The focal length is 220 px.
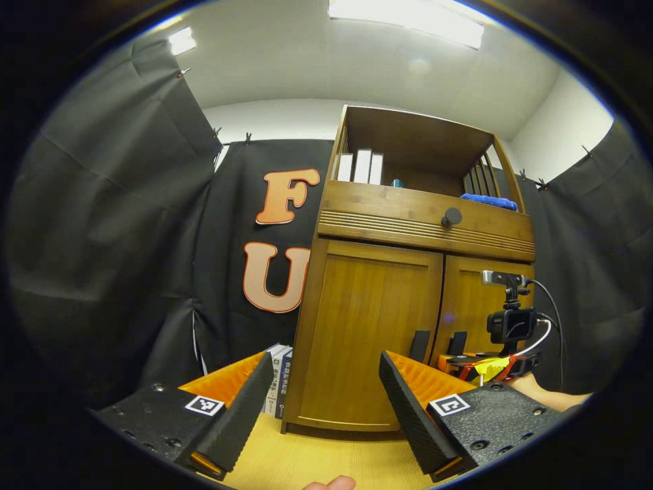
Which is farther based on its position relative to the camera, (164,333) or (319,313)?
(164,333)

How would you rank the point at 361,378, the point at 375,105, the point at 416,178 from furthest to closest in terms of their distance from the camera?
the point at 375,105 > the point at 416,178 > the point at 361,378

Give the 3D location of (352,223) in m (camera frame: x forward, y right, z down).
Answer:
(0.457, 0.056, -0.052)

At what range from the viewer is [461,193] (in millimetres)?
851

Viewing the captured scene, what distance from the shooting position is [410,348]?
0.375 metres

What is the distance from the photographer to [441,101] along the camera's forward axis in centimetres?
138.8

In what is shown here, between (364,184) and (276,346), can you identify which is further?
(276,346)

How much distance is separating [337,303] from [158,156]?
0.849 meters

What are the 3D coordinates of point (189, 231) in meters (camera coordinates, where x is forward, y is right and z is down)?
(0.849, -0.624, -0.071)

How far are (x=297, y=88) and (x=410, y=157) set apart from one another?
1685 millimetres

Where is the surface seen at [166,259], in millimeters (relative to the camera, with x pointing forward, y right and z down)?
(714, -651, 64)

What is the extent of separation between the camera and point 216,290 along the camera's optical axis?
91.3 cm

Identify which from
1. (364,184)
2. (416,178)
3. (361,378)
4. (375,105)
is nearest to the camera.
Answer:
(361,378)

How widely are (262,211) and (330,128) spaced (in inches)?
46.06

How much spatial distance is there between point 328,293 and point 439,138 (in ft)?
2.556

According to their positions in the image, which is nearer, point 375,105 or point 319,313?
point 319,313

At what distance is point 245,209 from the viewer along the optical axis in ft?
3.195

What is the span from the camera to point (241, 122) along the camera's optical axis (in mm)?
1728

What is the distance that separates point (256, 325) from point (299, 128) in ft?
5.598

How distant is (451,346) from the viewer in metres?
0.351

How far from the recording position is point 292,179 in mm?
976

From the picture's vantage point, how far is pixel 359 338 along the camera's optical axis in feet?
1.294

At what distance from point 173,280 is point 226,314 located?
31.6cm
